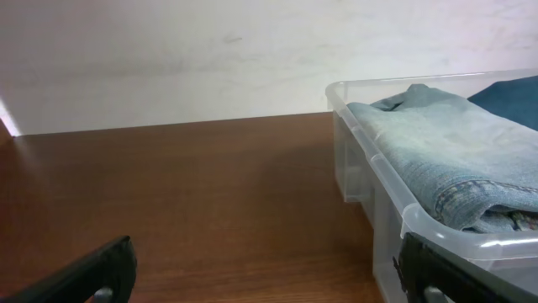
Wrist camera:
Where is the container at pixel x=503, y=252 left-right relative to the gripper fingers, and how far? right by 121 mm
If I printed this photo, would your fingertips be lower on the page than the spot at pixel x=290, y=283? no
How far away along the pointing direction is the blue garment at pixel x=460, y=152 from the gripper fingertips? 119 mm
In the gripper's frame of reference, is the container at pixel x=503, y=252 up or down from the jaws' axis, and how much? down by 35 mm
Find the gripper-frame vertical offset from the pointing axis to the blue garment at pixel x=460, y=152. down by 21 mm
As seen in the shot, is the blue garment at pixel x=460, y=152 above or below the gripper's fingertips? above
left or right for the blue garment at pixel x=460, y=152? right
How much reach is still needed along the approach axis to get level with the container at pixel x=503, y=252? 32 mm
